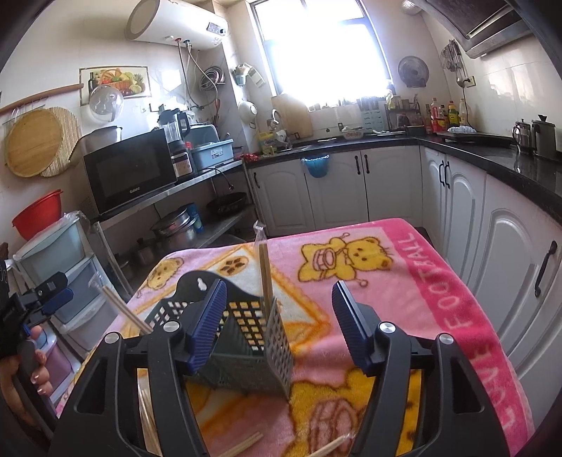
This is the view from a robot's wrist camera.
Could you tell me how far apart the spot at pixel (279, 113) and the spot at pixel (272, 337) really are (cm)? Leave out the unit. 195.9
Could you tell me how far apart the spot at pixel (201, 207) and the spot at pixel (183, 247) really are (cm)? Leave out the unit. 66.7
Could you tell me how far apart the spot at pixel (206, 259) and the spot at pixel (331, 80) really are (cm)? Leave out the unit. 191.5
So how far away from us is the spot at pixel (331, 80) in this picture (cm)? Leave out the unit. 160.6
